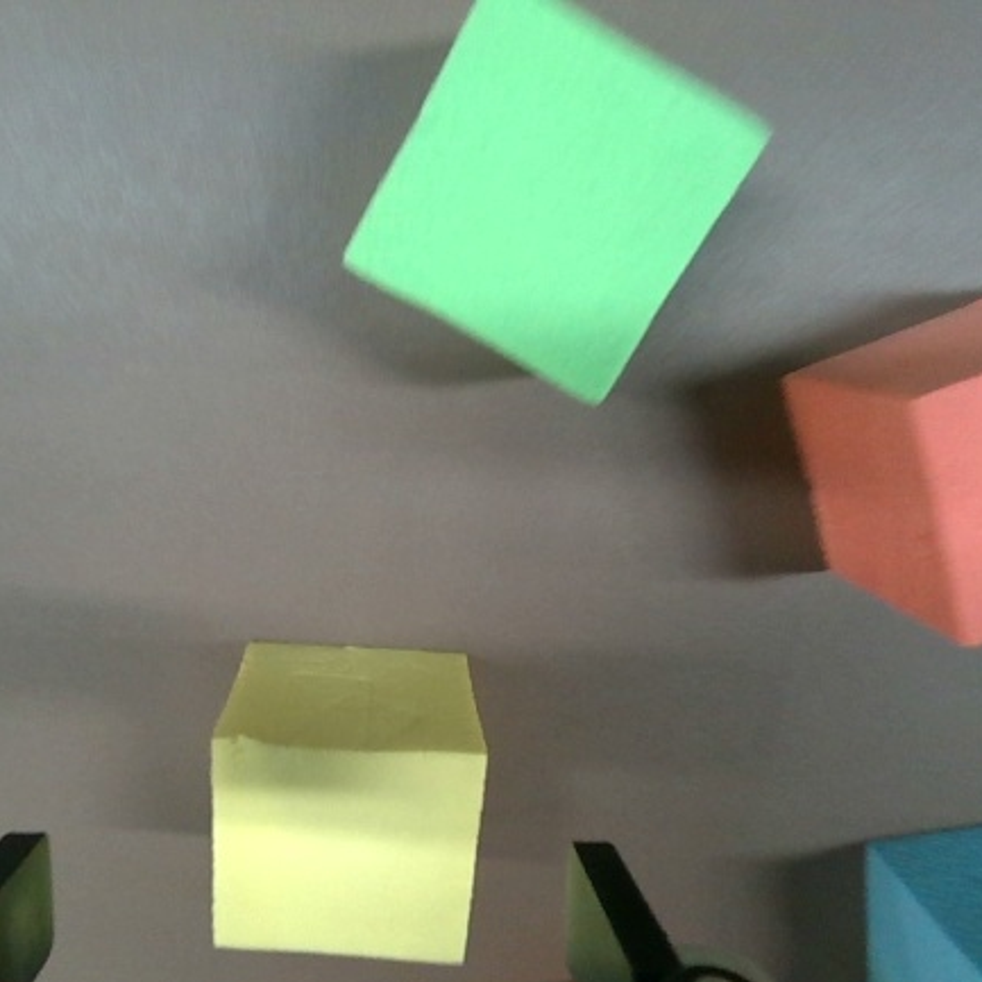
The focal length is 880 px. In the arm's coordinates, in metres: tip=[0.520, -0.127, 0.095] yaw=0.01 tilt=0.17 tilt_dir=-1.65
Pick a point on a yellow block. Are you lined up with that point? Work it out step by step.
Yellow block: pixel (352, 799)
Going straight down, the gripper lands at: (323, 775)
Gap right in the picture ≈ 0.007 m
Gap up in the picture ≈ -0.006 m
Picture right, in the arm's axes = (cos(yaw), sin(yaw)) = (cos(0.01), sin(0.01)) = (1.000, 0.010)
Picture up, in the arm's axes = (-sin(yaw), cos(yaw)) = (-0.010, 1.000)
Move = gap right × picture right + gap up × picture up = 0.007 × (1.000, 0.010) + (-0.006) × (-0.010, 1.000) = (0.007, -0.006) m
New position = tip + move = (0.520, -0.127) + (0.007, -0.006) = (0.527, -0.133) m
Distance to move = √(0.007² + (-0.006)²) = 0.009 m
Lined up (within 0.02 m)? 0.009 < 0.02, so yes
